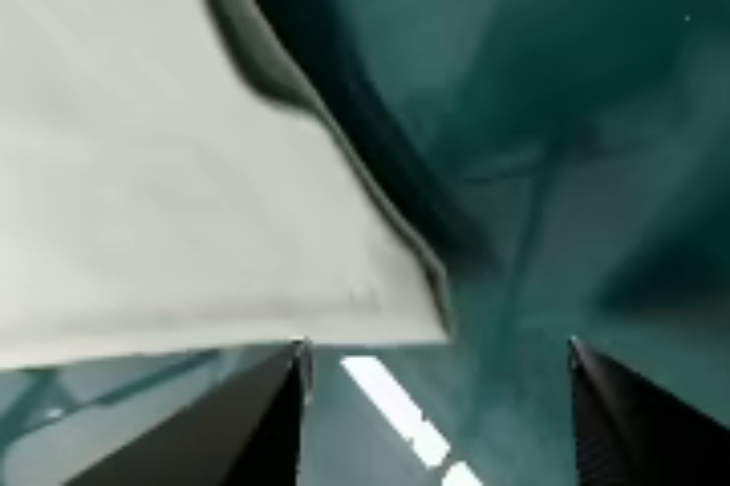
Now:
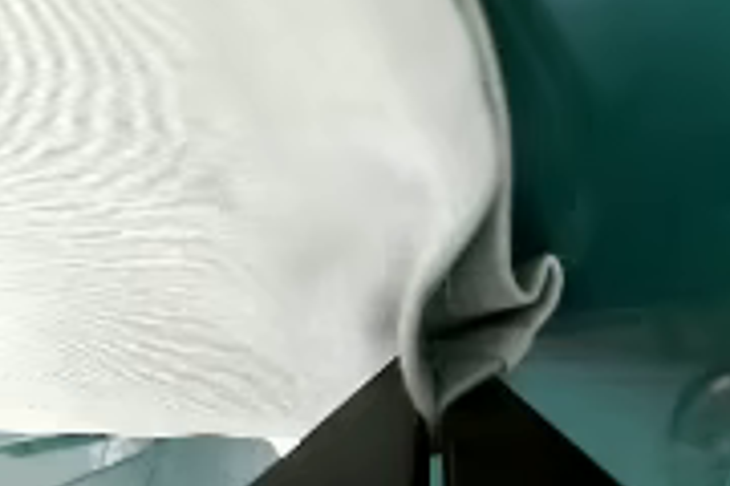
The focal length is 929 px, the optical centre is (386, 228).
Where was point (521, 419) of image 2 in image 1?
on the gripper
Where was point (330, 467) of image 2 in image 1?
on the gripper
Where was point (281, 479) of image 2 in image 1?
on the gripper
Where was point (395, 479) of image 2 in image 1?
on the gripper
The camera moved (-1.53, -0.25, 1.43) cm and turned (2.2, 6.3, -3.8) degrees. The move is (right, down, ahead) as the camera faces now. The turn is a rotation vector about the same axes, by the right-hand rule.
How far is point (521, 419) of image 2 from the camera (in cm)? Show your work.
Match in image 1: it moves with the camera, so can't triangulate
Estimated depth ≈ 13.2 cm
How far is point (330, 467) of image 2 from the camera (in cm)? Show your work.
Match in image 1: it moves with the camera, so can't triangulate
Estimated depth ≈ 11.6 cm
